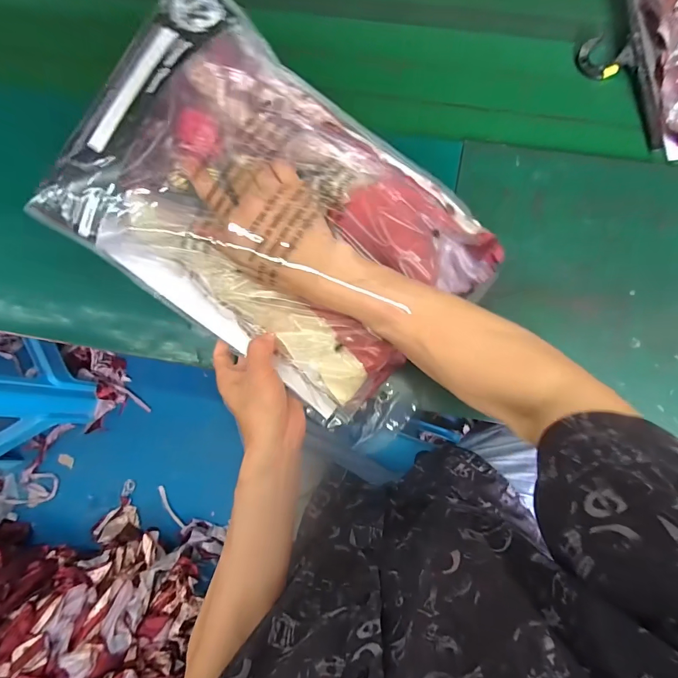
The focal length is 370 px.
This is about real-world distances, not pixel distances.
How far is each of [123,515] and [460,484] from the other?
1.09 m

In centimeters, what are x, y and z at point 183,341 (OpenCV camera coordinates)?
(-19.0, 0.6, 46.2)

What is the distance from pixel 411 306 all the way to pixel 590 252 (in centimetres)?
29.1

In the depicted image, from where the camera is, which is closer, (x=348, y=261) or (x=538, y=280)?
(x=348, y=261)

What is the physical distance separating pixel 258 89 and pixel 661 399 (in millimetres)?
559

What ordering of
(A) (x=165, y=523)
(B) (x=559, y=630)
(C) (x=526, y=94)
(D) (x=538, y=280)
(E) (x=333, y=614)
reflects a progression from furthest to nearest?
(A) (x=165, y=523), (C) (x=526, y=94), (D) (x=538, y=280), (E) (x=333, y=614), (B) (x=559, y=630)

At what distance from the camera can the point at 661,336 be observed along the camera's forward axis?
43.1 cm

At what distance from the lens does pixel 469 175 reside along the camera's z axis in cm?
47.9

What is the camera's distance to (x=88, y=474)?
45.71 inches

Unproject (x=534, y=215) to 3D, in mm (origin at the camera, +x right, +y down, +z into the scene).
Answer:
(243, -150, 471)

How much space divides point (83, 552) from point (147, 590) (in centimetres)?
33.3

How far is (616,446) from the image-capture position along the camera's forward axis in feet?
0.74

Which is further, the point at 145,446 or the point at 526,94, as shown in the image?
the point at 145,446

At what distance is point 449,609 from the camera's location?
21.3 centimetres

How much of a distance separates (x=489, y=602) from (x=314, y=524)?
1.210ft

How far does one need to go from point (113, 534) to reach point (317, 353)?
1086 millimetres

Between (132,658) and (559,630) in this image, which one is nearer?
(559,630)

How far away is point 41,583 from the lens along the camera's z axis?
3.122 ft

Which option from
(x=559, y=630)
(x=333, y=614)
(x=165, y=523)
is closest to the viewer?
(x=559, y=630)

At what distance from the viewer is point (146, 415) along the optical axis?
122.0cm

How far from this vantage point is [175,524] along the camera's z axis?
1123 millimetres

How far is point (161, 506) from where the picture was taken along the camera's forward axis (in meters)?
1.15

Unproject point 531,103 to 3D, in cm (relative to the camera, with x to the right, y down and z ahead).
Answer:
(26.0, -31.3, 52.3)
